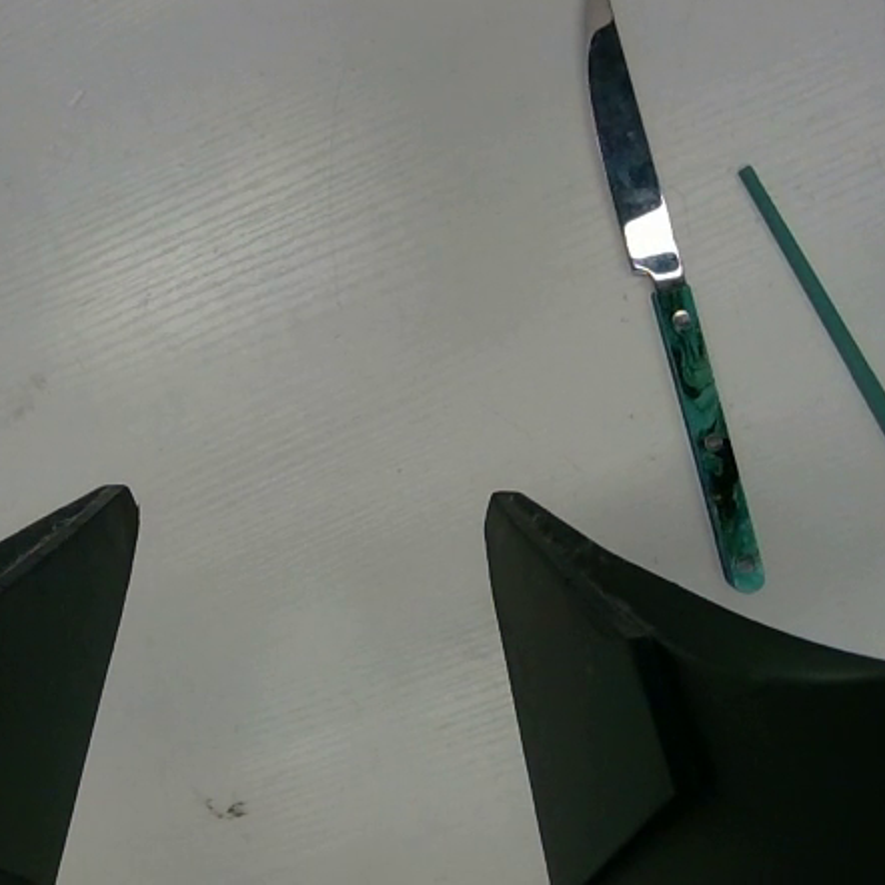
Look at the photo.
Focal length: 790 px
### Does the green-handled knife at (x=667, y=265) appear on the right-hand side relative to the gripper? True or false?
True.

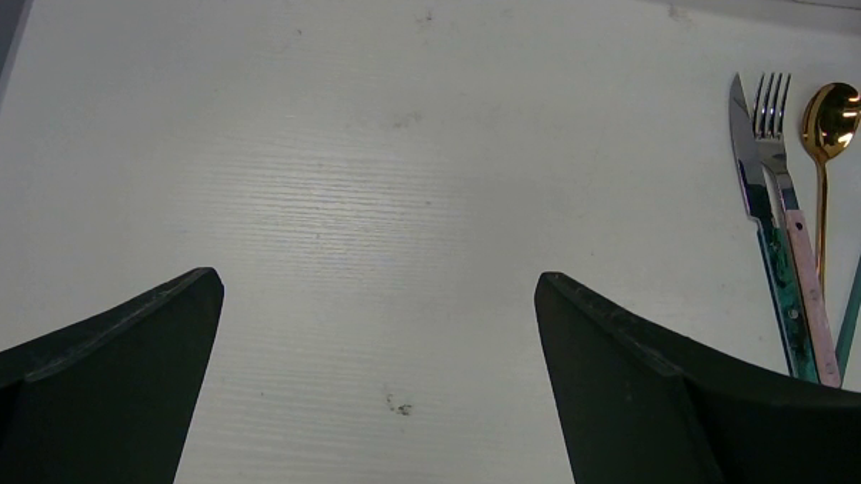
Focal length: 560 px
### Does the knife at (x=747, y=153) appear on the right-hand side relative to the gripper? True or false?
True.

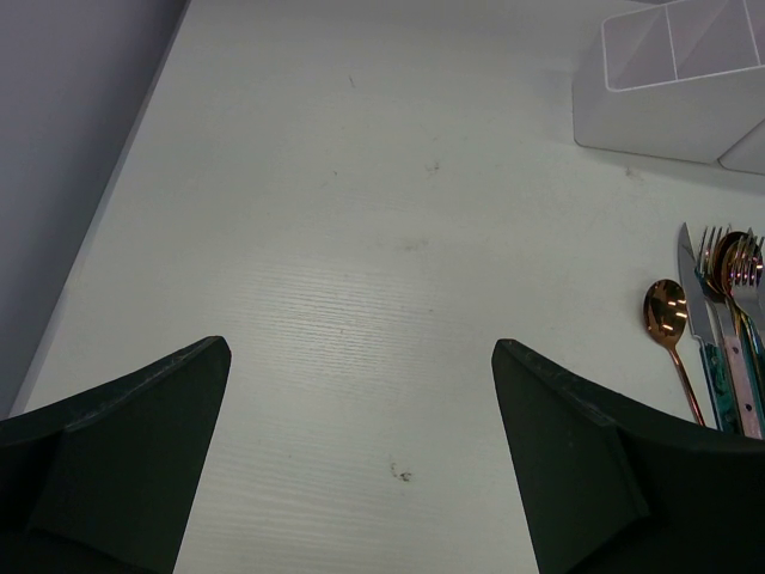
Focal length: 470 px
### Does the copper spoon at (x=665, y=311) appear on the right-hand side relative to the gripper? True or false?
True.

